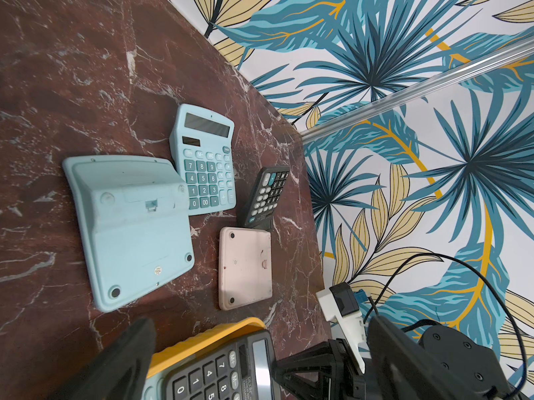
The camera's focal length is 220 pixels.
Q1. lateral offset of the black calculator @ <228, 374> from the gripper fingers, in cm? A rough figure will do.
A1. left: 4 cm

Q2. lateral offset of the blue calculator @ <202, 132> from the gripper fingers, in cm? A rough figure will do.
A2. left: 9 cm

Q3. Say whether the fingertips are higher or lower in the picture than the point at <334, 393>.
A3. higher

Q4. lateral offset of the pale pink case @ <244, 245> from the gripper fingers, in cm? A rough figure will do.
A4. left: 3 cm

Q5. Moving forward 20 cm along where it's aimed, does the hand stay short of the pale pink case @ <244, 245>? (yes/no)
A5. yes

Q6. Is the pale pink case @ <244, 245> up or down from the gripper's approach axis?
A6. down

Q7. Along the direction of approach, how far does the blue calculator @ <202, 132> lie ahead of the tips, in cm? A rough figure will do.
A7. 29 cm

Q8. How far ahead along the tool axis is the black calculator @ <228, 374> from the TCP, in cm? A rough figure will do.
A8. 9 cm

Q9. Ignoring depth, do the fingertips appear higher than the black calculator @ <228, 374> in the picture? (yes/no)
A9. yes

